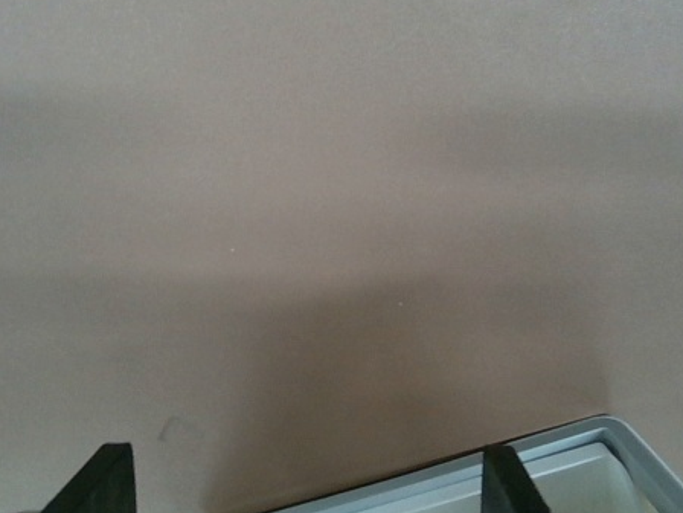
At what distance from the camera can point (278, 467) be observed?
36.7cm

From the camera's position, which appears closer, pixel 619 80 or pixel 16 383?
pixel 619 80

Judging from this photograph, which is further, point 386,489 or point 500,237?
point 386,489

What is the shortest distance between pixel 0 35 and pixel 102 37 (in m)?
0.046

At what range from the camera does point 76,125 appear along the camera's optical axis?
0.285 metres

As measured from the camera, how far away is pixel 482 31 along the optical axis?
0.929 ft

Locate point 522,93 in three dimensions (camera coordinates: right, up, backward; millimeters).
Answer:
(91, 82, -295)

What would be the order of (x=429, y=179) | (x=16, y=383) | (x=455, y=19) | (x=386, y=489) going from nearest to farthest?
(x=455, y=19) < (x=429, y=179) < (x=16, y=383) < (x=386, y=489)

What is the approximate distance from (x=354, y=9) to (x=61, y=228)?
182 mm

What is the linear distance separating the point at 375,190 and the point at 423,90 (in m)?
0.055

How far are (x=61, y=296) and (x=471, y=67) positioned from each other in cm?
24.4

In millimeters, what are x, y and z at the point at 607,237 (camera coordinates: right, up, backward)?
(148, 11, -327)

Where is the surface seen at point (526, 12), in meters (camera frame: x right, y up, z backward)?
(0.089, 0.117, -0.282)

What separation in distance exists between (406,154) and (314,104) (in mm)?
53

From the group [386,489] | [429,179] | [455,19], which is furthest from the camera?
[386,489]

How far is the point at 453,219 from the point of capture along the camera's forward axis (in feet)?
1.038

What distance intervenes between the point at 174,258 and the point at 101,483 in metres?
0.191

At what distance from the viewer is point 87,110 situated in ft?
0.930

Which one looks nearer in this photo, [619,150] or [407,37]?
[407,37]

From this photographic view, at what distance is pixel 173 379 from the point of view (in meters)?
0.339

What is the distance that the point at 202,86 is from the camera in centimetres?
28.3

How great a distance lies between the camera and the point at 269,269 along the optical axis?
12.56 inches

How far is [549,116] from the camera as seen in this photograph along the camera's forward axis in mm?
300
